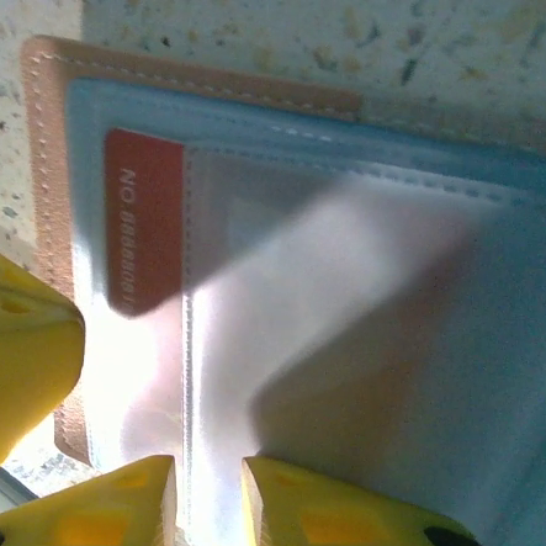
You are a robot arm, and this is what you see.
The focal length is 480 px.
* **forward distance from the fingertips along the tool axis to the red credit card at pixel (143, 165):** 15 mm
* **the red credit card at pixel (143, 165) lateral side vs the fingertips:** left
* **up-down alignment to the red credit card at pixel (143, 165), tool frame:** up by 57 mm
